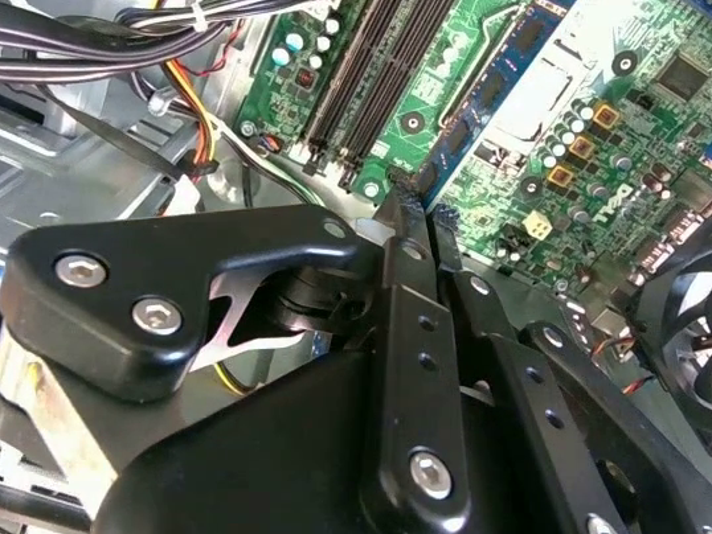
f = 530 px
Tell me which of the surface at column 437, row 45 and the surface at column 449, row 369 is more distant from the lens.

The surface at column 437, row 45

Distance of the surface at column 667, row 480 relative to the surface at column 437, row 45 in meters?

0.213 m

Can you estimate how far the surface at column 230, row 21 is from the surface at column 326, row 278 in meters?

0.131 m

How much distance separates the camera from the surface at column 667, row 480 in meters?

0.085 m

Out of the surface at column 526, row 229 and the surface at column 605, row 50, which is closer in?

The surface at column 605, row 50

From where the camera is, is the surface at column 230, row 21 the more distant one compared to the surface at column 326, row 278? Return a boolean.

True

